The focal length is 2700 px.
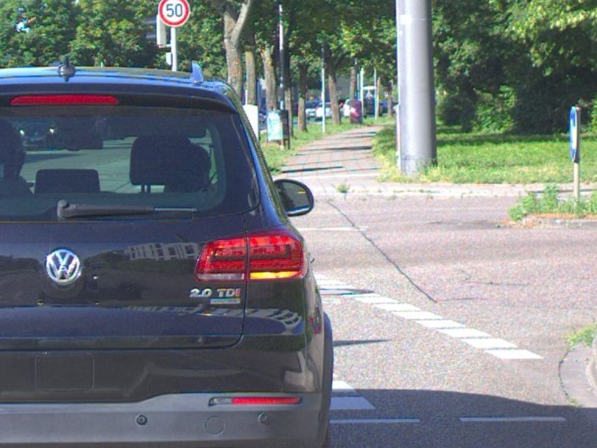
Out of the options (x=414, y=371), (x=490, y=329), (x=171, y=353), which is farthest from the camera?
(x=490, y=329)

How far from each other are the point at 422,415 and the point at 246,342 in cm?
487

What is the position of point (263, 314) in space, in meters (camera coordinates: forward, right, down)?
(8.68, -0.11, 0.29)

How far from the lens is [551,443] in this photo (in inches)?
485

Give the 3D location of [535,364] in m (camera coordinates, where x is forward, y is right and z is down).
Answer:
(15.64, 1.36, 0.81)

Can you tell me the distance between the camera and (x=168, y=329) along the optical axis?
8590 millimetres

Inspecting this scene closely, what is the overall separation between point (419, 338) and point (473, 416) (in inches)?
158

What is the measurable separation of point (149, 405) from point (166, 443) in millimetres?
196

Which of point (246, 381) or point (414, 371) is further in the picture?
point (414, 371)

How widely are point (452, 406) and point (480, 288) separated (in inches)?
320

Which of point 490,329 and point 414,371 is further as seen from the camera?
point 490,329

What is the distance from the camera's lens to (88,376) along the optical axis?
28.2ft

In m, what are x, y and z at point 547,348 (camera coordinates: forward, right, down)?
(16.68, 1.53, 0.76)

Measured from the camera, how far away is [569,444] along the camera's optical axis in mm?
12307

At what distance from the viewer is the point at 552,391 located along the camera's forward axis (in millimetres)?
14327

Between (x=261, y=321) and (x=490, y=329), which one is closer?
(x=261, y=321)

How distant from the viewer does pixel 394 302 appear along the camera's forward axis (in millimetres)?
19997

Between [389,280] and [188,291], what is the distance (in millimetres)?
14283

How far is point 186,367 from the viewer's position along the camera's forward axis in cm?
843

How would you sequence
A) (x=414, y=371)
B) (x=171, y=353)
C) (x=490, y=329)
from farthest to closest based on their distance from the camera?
(x=490, y=329), (x=414, y=371), (x=171, y=353)

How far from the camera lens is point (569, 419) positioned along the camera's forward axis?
13243 mm

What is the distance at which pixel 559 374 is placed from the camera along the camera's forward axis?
1518 cm

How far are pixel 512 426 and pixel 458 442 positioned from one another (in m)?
0.68
